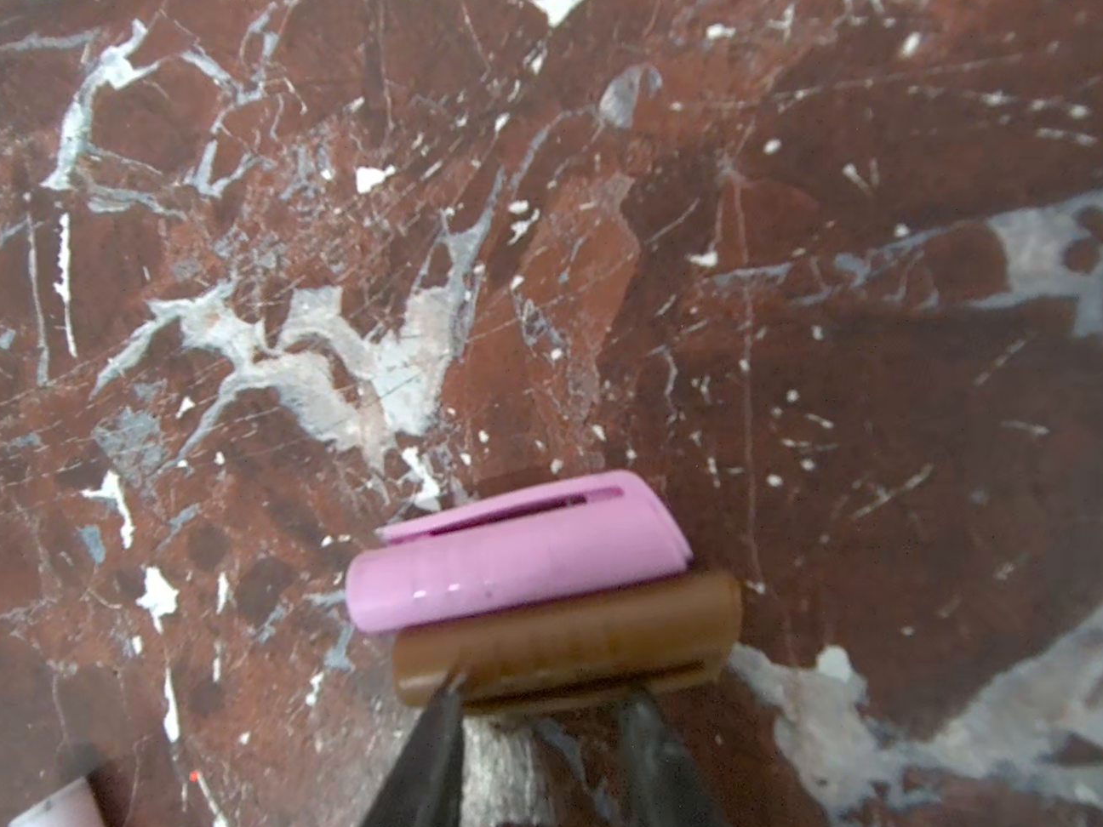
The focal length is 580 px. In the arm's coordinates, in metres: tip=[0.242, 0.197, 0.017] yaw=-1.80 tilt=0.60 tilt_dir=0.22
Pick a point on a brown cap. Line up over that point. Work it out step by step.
Brown cap: pixel (569, 638)
Spot straight below the gripper: (529, 711)
Error right in the picture ≈ 0.008 m
Error up in the picture ≈ 0.013 m
Picture right, in the arm's axes = (cos(yaw), sin(yaw)) = (cos(-1.80), sin(-1.80)) = (-0.227, -0.974)
Picture up, in the arm's axes = (-sin(yaw), cos(yaw)) = (0.974, -0.227)
Move = error right · picture right + error up · picture up = 0.008 · (-0.227, -0.974) + 0.013 · (0.974, -0.227) = (0.011, -0.011) m
Goal = tip + move = (0.242, 0.197) + (0.011, -0.011) = (0.253, 0.186) m
Length of the move = √(0.011² + (-0.011)²) = 0.016 m
Lined up to begin with (within 0.02 m)? 0.016 < 0.02, so yes
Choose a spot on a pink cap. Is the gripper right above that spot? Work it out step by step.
Pink cap: pixel (516, 560)
Spot straight below the gripper: (529, 711)
Error right in the picture ≈ -0.001 m
Error up in the picture ≈ 0.025 m
Picture right, in the arm's axes = (cos(yaw), sin(yaw)) = (cos(-1.80), sin(-1.80)) = (-0.227, -0.974)
Picture up, in the arm's axes = (-sin(yaw), cos(yaw)) = (0.974, -0.227)
Move = error right · picture right + error up · picture up = -0.001 · (-0.227, -0.974) + 0.025 · (0.974, -0.227) = (0.025, -0.005) m
Goal = tip + move = (0.242, 0.197) + (0.025, -0.005) = (0.267, 0.192) m
Length of the move = √(0.025² + (-0.005)²) = 0.025 m
Lined up (within 0.02 m)? 0.025 ≥ 0.02, so no
